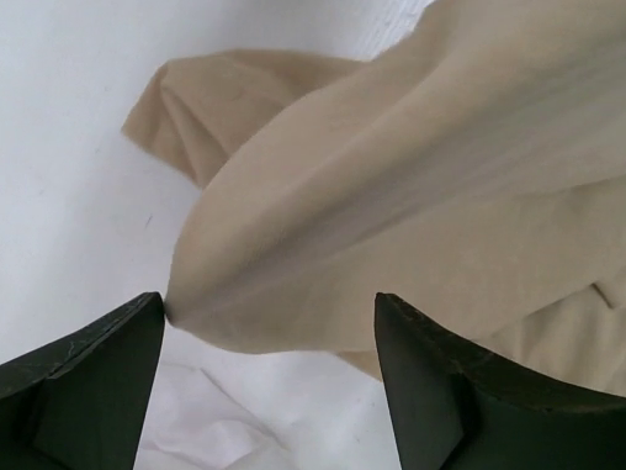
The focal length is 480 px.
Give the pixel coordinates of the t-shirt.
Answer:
[441,170]

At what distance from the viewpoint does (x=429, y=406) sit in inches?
3.67

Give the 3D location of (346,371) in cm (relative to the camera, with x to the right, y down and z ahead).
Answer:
(2.3, 9.3, 32.5)

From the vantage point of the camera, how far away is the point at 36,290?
383 mm

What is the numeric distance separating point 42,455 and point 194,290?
6.9 centimetres

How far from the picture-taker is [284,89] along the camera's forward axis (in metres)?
0.301

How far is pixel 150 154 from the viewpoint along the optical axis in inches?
13.31

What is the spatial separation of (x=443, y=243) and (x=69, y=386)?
20.0 centimetres

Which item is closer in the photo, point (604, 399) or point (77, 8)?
point (604, 399)

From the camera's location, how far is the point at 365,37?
293mm

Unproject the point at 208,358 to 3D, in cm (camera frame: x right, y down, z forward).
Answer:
(-7.7, 9.1, 35.1)

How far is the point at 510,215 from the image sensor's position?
9.72 inches

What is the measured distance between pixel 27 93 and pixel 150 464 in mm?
300

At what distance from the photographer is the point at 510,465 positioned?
0.061m

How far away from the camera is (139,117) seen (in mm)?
327

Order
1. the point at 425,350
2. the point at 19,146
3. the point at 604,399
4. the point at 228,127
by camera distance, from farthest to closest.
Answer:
the point at 19,146
the point at 228,127
the point at 425,350
the point at 604,399

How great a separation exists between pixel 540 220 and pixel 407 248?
0.221 feet

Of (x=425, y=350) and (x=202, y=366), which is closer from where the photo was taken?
(x=425, y=350)
